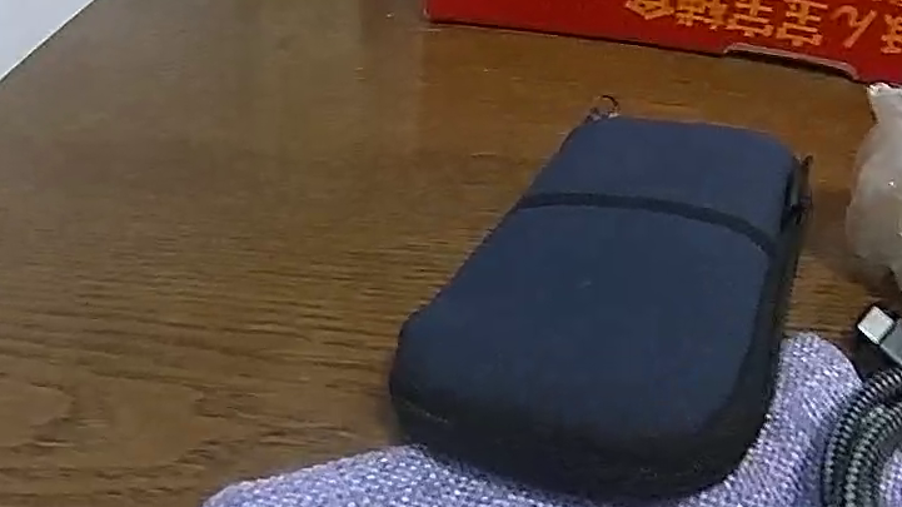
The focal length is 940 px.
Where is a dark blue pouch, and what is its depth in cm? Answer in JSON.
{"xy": [603, 351], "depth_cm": 16.7}
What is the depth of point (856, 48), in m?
0.345
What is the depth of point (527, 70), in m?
0.345
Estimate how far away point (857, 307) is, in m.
0.226
